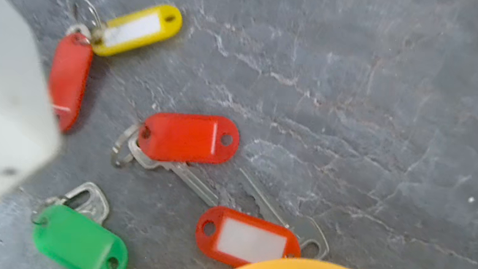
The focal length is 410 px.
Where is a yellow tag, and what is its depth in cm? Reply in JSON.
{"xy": [144, 28], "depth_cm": 21.3}
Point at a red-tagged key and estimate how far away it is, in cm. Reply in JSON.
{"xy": [177, 138], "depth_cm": 19.8}
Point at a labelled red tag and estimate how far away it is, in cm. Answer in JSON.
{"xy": [75, 51], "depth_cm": 21.1}
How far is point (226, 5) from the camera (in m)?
0.218
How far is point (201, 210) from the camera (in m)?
0.192
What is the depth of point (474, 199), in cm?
18.0
